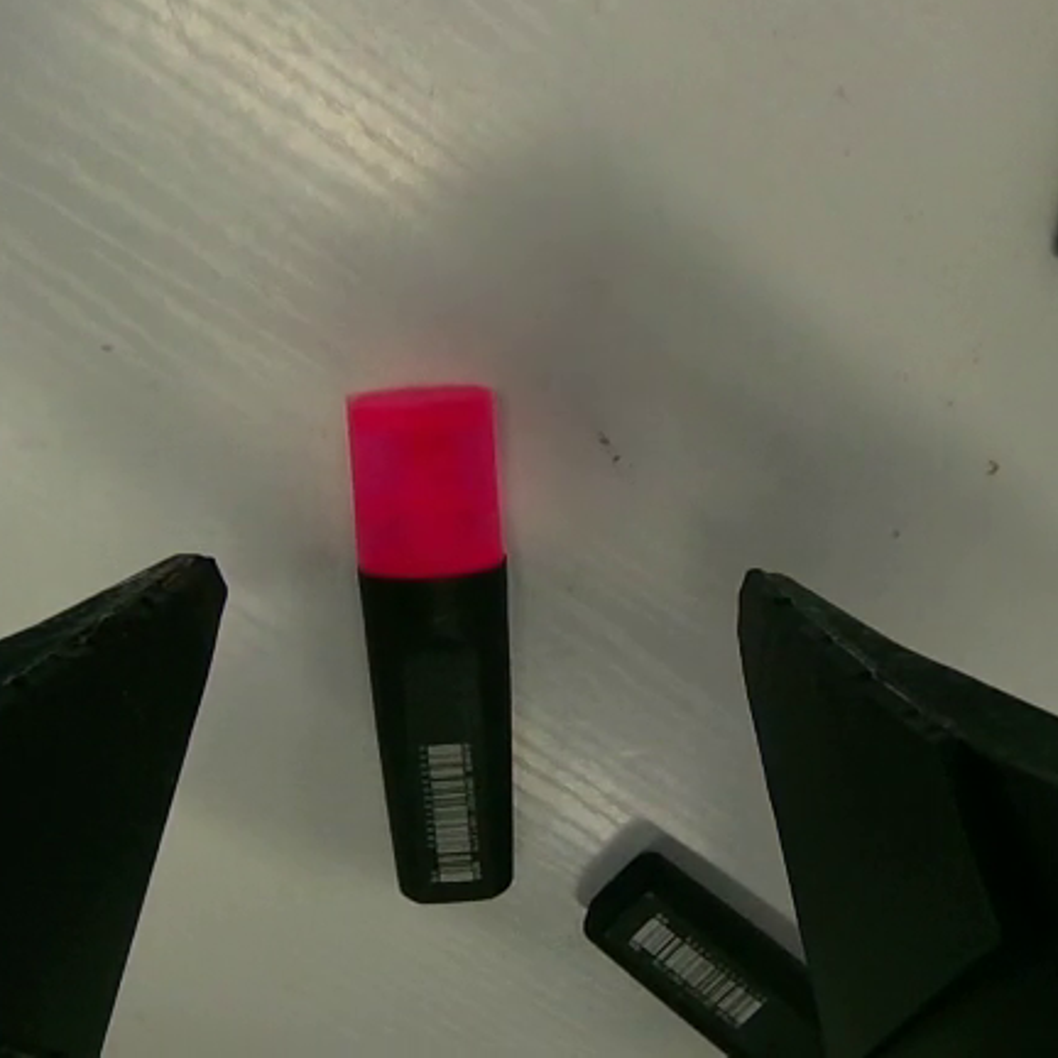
the pink-capped highlighter z-depth = 6.5 inches.
width across the pink-capped highlighter = 1.0 inches.
